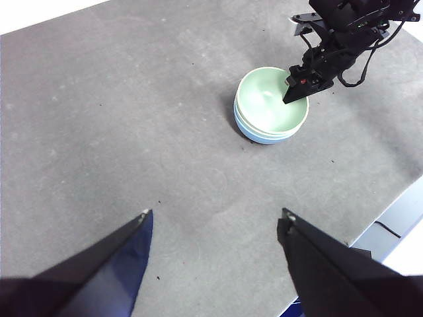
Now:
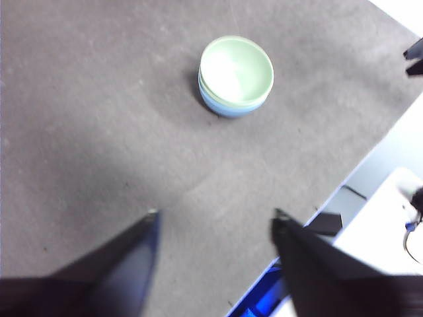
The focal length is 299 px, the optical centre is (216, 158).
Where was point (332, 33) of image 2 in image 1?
[370, 66]
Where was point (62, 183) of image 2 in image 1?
[100, 195]
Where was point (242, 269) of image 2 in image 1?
[266, 299]
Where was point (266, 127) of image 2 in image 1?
[298, 155]
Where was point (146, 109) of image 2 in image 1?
[183, 130]
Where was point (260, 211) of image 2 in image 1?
hidden
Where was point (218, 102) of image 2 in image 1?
[253, 128]
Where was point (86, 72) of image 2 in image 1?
[131, 92]
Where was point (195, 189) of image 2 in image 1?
[224, 212]
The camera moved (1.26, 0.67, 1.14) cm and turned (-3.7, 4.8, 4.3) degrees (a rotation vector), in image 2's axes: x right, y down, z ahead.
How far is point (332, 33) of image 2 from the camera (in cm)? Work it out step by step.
In image 1: (370, 66)
Lens distortion: small
Without the rotation = (370, 66) rotated by (3.7, -4.8, -4.3) degrees = (335, 38)
Disparity in y = 38 - 33 = 5 px, too small to triangulate
Depth by eye ≈ 77.5 cm
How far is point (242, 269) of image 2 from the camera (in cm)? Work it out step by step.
In image 1: (266, 299)
Lens distortion: small
Without the rotation = (266, 299) rotated by (3.7, -4.8, -4.3) degrees = (249, 272)
Disparity in x = 249 - 242 = 7 px, too small to triangulate
Depth by eye ≈ 47.0 cm
